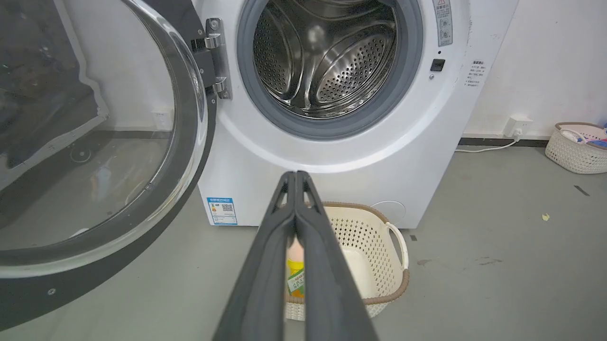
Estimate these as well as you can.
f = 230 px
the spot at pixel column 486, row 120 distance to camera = 41 inches
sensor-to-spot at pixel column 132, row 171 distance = 13 inches
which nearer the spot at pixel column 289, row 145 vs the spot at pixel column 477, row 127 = the spot at pixel column 289, row 145
